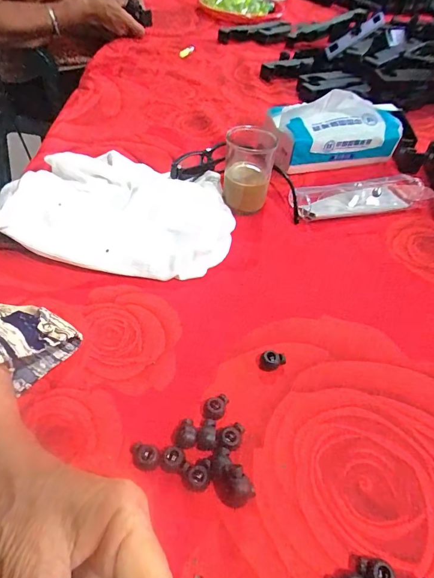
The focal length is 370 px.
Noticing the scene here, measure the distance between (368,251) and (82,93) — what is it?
51.7 cm

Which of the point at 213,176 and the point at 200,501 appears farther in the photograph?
the point at 213,176

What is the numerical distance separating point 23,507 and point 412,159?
0.544m

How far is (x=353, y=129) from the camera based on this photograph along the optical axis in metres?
0.458

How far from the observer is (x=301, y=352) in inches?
11.89

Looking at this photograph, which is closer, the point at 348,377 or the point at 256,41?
the point at 348,377

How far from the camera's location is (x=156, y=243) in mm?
346

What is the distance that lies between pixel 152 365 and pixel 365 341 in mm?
177

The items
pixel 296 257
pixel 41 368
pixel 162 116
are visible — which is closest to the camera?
pixel 41 368

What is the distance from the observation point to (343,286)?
34.9cm

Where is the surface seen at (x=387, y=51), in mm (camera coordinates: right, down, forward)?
(300, -419, 666)

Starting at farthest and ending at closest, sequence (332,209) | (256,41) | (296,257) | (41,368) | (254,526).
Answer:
(256,41) > (332,209) > (296,257) > (41,368) > (254,526)

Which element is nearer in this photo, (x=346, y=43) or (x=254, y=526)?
(x=254, y=526)

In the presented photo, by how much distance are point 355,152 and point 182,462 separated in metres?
0.422

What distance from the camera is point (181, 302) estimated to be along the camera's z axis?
0.327 metres

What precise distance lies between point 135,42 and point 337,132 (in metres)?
0.550

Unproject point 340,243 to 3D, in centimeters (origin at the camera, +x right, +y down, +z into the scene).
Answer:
(13.0, -4.7, 39.2)

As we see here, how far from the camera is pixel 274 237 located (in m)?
0.391

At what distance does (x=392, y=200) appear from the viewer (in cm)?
43.7

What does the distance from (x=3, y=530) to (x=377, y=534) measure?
20.3cm

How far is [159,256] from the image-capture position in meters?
0.342

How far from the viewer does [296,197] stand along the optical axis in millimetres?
426

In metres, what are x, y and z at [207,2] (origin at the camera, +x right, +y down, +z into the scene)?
(-0.023, -0.703, 0.922)
